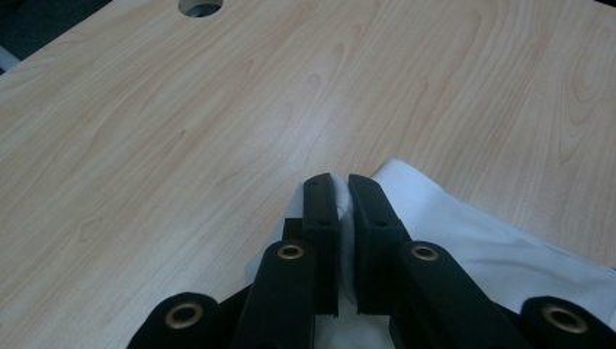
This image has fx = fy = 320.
### Length of the straight line joining the spot at x=191, y=67 and the spot at x=295, y=233, in centimeters?
27.2

### What's the camera's distance to the spot at x=295, y=233, in centimeters?
8.6

### Does the spot at x=503, y=90 lie beyond 20 centimeters of the camera? Reply YES or NO.
YES

### How far is the spot at x=501, y=279 from where the picture was taken, in centimeters?
19.8

### Need to know the nearer one: the spot at x=410, y=42 or the spot at x=234, y=247.
spot at x=234, y=247

### Length of the straight line joining the spot at x=474, y=74 and the spot at x=410, y=42, in centimeters?
7.0

